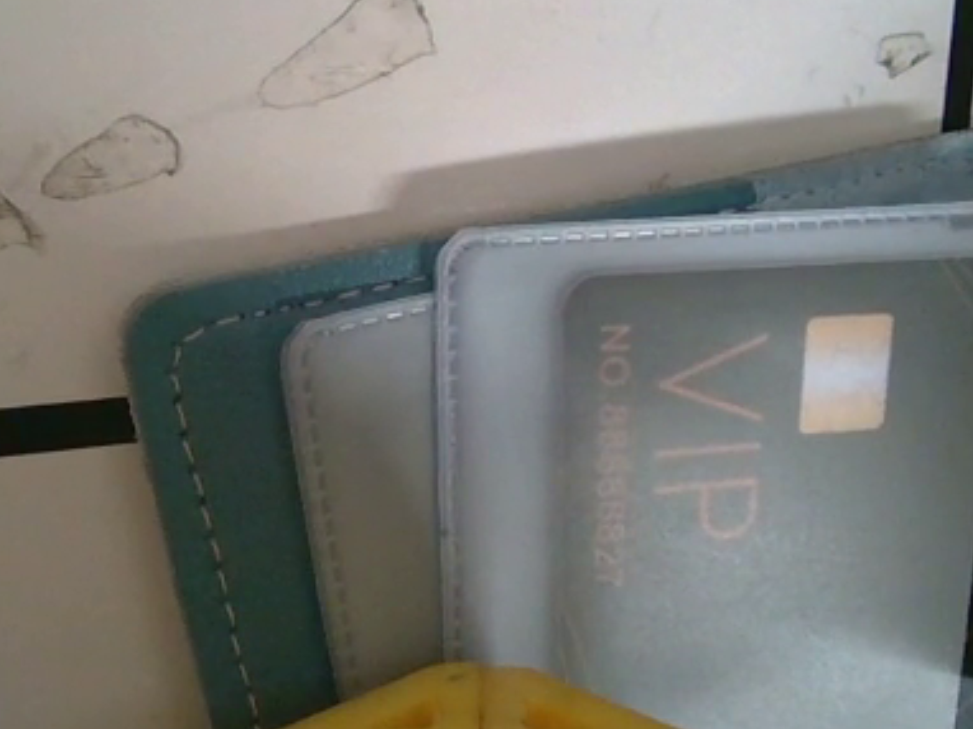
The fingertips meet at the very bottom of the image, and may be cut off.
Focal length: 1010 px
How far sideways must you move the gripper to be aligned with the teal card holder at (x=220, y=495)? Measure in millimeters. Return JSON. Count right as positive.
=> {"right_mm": -22}
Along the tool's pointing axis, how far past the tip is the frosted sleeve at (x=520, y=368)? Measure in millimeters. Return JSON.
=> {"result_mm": 10}
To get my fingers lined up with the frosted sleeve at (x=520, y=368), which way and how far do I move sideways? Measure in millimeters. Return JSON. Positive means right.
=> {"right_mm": 4}
